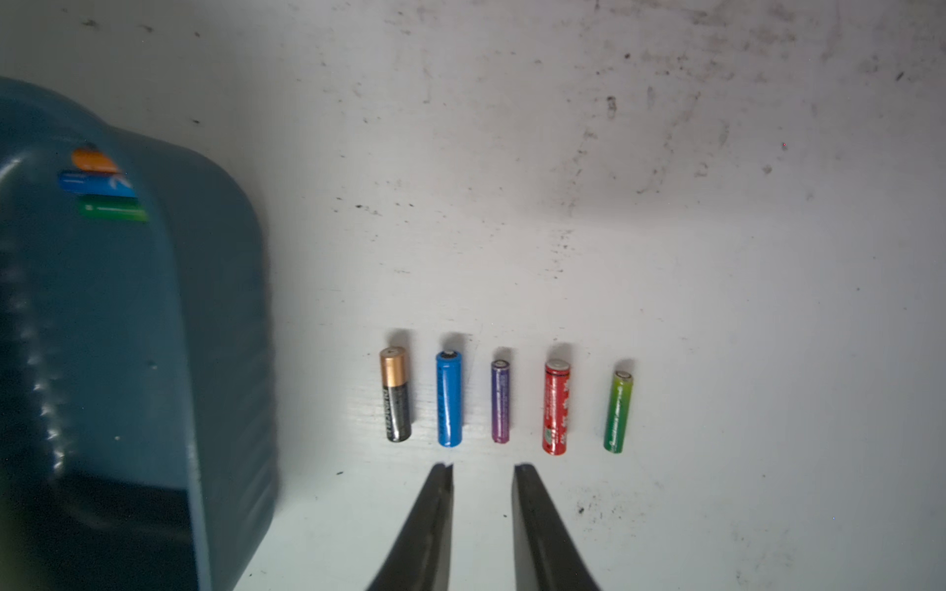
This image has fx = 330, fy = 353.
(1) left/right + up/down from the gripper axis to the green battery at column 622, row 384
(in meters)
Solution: The gripper should go 0.078 meters right and 0.030 meters down.
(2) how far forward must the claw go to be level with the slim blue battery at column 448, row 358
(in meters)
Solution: Looks like 0.079 meters.
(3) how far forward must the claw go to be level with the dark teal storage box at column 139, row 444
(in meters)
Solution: Looks like 0.076 meters.
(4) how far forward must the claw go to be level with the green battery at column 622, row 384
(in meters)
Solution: Looks like 0.075 meters.
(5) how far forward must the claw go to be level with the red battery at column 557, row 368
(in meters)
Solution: Looks like 0.076 meters.
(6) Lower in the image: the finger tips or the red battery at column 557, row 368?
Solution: The finger tips are lower in the image.
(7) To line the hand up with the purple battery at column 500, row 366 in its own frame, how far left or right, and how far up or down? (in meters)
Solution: Go 0.014 meters right and 0.022 meters down.
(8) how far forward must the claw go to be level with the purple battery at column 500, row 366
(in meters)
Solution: Looks like 0.079 meters.
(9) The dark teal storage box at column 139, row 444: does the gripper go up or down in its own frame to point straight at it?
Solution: Go down.
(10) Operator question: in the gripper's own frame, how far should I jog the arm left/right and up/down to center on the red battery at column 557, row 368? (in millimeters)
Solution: Aligning the claw with the red battery at column 557, row 368 in the end effector's frame takes 42 millimeters right and 20 millimeters down.
